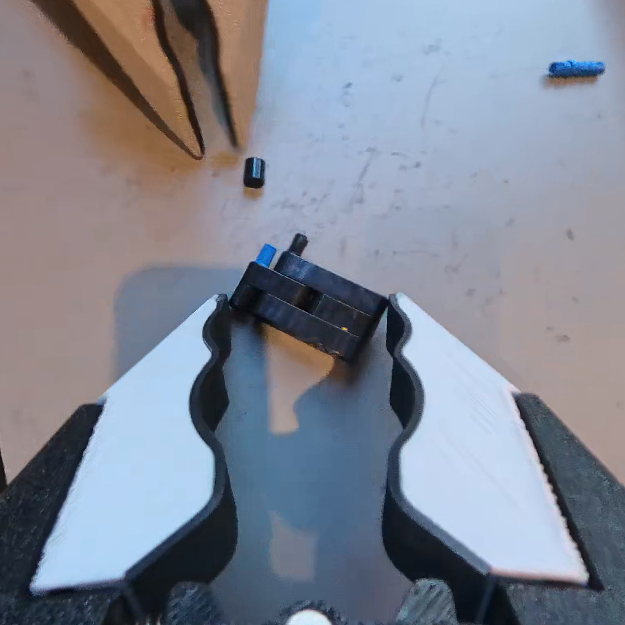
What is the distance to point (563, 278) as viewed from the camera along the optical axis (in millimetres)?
176

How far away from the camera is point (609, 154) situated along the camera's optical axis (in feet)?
0.64

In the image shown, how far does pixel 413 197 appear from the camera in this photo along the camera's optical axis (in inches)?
6.95

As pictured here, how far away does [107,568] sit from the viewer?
2.36 inches

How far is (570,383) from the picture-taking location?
0.17 meters

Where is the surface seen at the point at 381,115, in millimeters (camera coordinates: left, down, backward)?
(-27, -75, -184)

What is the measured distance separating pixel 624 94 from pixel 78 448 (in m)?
0.24

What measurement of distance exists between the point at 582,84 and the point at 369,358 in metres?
0.15

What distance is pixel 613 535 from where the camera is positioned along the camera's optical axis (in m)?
0.07

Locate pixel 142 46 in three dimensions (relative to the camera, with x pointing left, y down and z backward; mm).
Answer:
(49, -77, -139)

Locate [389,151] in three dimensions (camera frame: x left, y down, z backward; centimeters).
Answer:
(-3.0, -6.1, -18.0)

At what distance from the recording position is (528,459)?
0.08 metres

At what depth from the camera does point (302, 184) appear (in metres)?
0.17

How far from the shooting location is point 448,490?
2.84 inches
